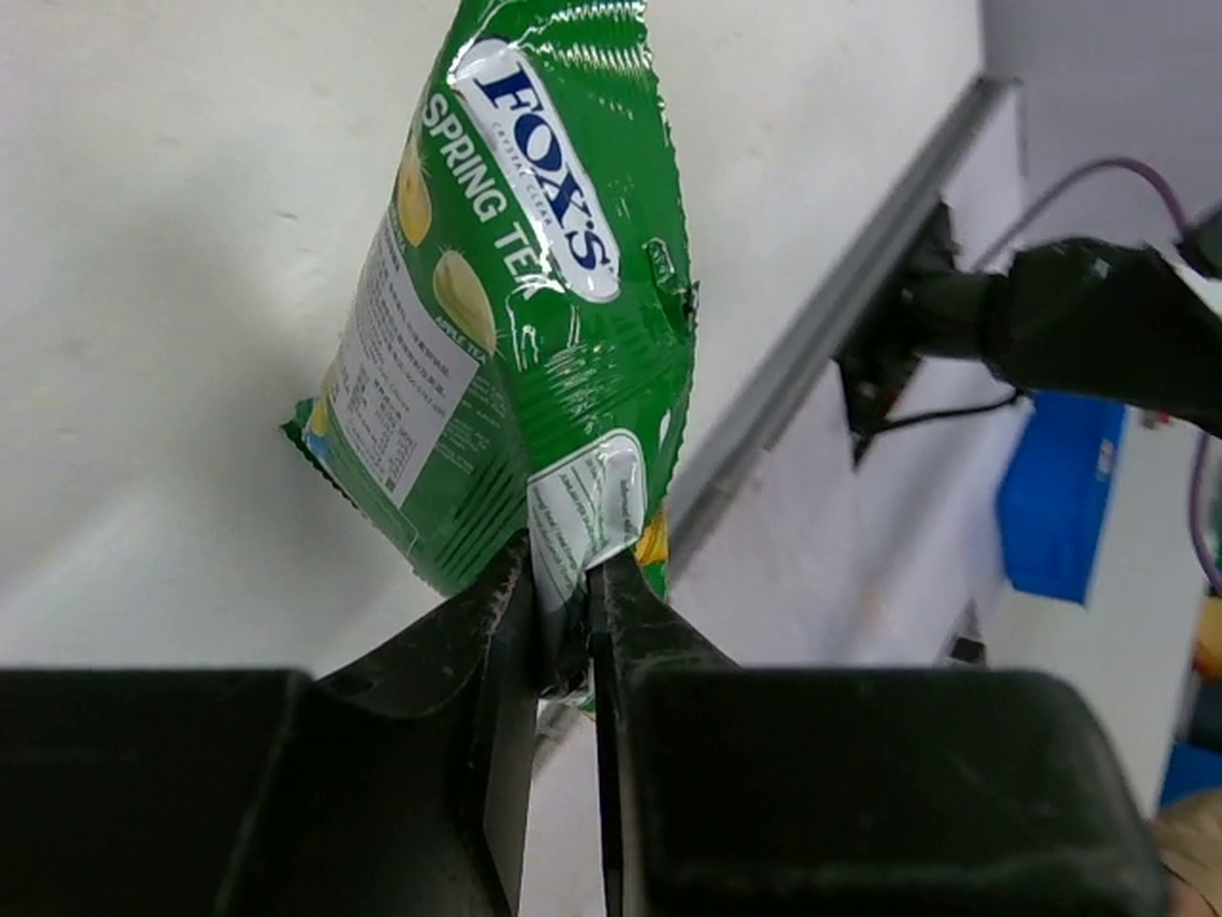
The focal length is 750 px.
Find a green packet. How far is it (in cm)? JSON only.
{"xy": [506, 386], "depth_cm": 11.8}
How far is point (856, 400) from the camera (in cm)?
51.0
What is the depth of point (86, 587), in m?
0.189
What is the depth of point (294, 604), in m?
0.232
